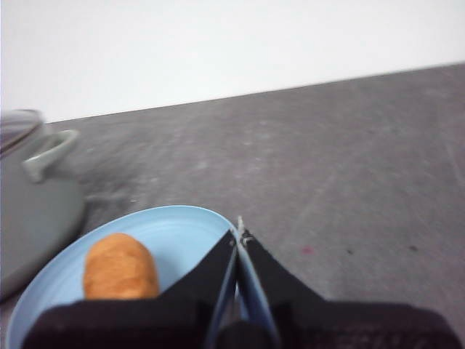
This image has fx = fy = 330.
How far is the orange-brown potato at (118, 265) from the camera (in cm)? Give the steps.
Actual size ≈ 5.3 cm
Endpoints: (85, 266), (154, 265)
Apparent size = √((154 - 85)² + (266 - 265)²) = 69 px
Depth = focal length · actual size / apparent size = 330 · 5.3 / 69 = 25.3 cm
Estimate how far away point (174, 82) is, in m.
0.793
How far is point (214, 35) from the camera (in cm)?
72.3
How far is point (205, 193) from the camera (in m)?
0.429
